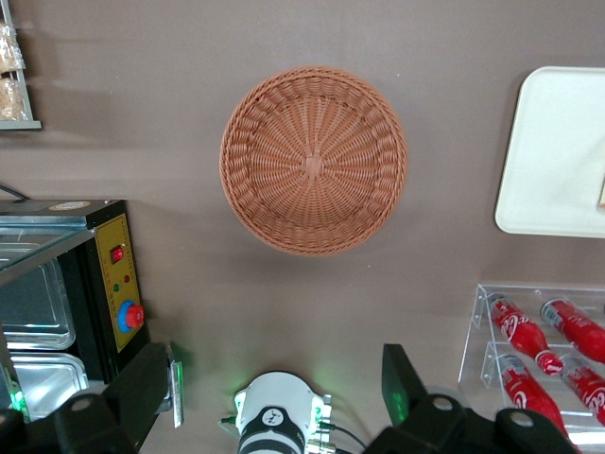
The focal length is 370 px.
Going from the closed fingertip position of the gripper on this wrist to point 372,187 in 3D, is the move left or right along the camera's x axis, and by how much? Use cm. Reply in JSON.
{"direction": "right", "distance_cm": 12.6}

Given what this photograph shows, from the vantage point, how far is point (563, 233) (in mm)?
633

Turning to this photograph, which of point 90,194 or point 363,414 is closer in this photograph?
point 90,194

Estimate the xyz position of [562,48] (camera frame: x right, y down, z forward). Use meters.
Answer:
(0.390, -0.277, 0.553)

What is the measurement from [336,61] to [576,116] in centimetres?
39.0

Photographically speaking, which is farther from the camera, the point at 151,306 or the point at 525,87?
the point at 151,306

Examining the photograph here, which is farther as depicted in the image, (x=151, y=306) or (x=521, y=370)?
(x=151, y=306)

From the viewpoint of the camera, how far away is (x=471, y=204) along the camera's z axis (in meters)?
0.634

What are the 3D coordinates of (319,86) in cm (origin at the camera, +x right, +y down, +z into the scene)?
(2.1, -22.2, 56.0)

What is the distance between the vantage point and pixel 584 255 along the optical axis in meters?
0.649

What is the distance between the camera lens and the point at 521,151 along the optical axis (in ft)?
1.958

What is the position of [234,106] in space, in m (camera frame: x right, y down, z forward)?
(-0.117, -0.209, 0.608)

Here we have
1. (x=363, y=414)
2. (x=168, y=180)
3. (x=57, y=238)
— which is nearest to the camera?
(x=57, y=238)

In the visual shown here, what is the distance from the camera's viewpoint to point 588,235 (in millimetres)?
633

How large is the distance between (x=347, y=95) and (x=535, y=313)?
0.532 m

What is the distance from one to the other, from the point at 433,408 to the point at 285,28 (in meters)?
0.596

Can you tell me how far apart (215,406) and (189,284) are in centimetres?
29.6

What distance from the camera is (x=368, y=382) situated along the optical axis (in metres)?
0.760

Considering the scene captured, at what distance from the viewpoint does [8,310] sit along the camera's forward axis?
2.132 ft

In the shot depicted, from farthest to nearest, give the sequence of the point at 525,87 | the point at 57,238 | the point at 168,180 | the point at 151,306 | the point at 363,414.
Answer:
1. the point at 363,414
2. the point at 151,306
3. the point at 168,180
4. the point at 525,87
5. the point at 57,238

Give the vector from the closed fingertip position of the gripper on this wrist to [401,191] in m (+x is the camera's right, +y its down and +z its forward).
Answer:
(0.164, -0.116, 0.417)

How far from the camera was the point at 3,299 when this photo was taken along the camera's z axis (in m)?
0.646

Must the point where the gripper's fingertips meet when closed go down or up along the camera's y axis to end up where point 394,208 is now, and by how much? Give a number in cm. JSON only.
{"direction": "up", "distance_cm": 9.0}

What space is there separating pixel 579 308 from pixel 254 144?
2.165ft

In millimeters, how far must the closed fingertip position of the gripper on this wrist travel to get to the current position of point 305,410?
607

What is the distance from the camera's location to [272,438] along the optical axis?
60.8 centimetres

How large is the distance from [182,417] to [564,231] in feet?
2.737
